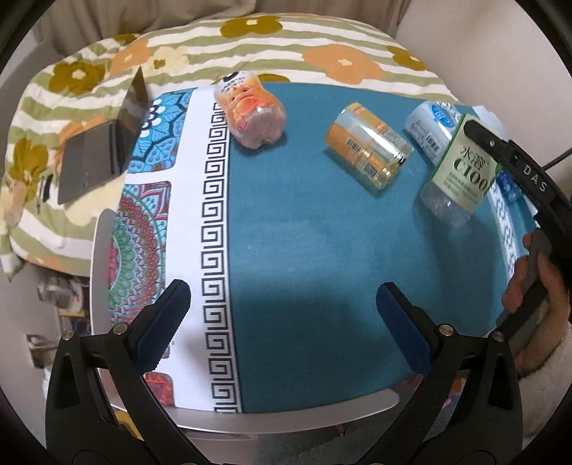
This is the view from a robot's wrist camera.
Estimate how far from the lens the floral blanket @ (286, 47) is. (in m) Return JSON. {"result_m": 0.617}
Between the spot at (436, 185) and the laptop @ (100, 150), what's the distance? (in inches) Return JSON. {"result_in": 29.4}
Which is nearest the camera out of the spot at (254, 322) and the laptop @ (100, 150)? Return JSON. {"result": "spot at (254, 322)"}
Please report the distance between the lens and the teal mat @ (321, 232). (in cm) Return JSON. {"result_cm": 20.8}
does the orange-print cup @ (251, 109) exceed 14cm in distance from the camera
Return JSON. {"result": true}
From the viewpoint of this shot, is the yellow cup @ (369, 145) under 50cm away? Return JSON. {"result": true}
